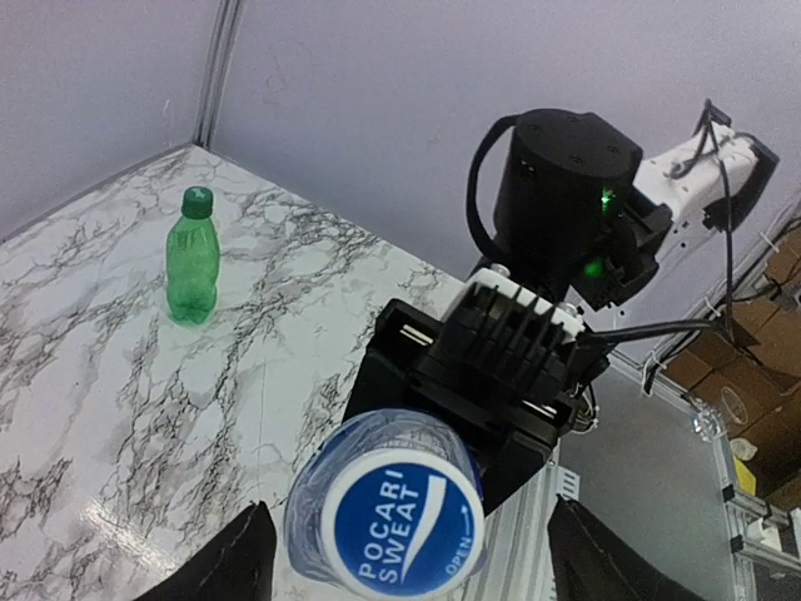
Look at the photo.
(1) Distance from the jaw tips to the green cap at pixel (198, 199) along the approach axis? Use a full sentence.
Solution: The approach-axis offset between the TCP and the green cap at pixel (198, 199) is 30.0 centimeters.
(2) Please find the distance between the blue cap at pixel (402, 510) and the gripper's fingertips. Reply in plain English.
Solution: Straight-line range from the fingertips to the blue cap at pixel (402, 510): 1.6 centimeters.
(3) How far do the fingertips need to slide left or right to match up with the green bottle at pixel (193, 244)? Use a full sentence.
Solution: The horizontal offset in the image from the tool tip to the green bottle at pixel (193, 244) is 21.5 centimeters to the left.
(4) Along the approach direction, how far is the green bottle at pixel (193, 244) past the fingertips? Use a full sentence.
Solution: Along the tool axis, the green bottle at pixel (193, 244) sits beyond the tool tip by 30.8 centimeters.
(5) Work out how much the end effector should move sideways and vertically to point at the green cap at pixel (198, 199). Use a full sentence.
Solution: For the TCP to aim directly at the green cap at pixel (198, 199), the required in-plane correction is 19.8 centimeters to the left and 3.3 centimeters up.
